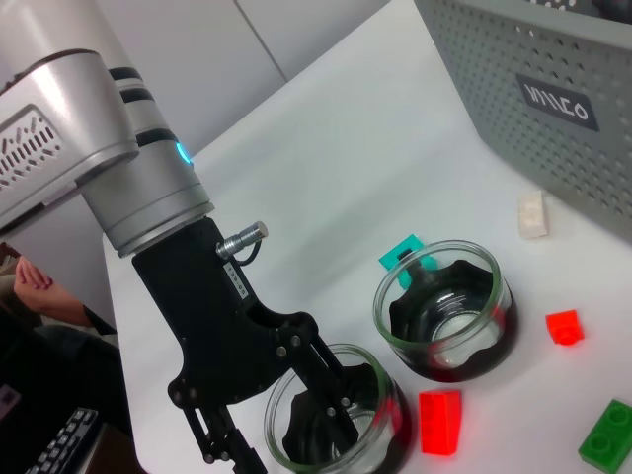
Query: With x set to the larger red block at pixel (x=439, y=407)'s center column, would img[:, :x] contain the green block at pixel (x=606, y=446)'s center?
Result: no
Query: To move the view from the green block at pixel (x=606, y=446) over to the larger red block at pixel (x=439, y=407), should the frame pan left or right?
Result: left
